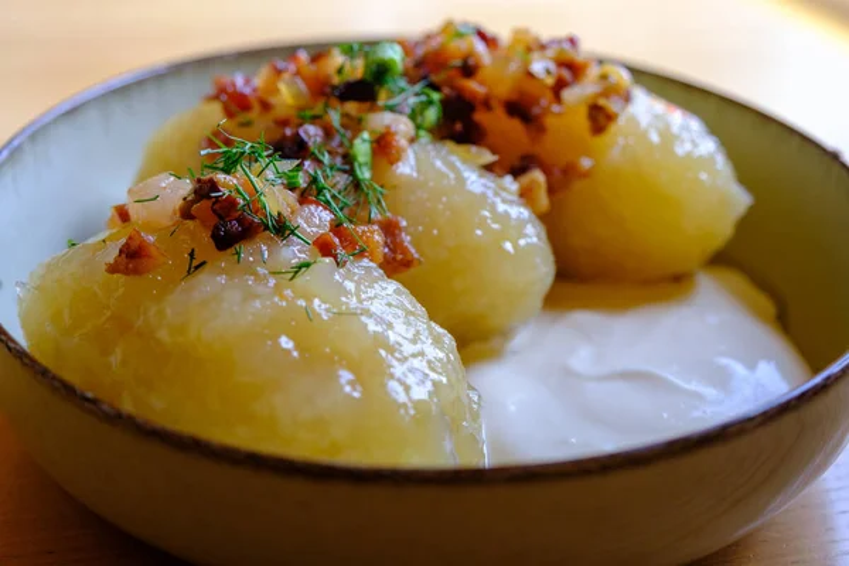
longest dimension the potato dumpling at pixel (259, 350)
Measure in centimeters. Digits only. 8.2
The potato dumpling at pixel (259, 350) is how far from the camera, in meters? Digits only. 0.229
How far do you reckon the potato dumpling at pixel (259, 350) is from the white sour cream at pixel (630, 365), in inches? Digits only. 3.7
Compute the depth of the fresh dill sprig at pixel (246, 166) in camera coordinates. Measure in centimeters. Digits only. 26.4
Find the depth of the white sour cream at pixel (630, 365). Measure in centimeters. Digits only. 28.8
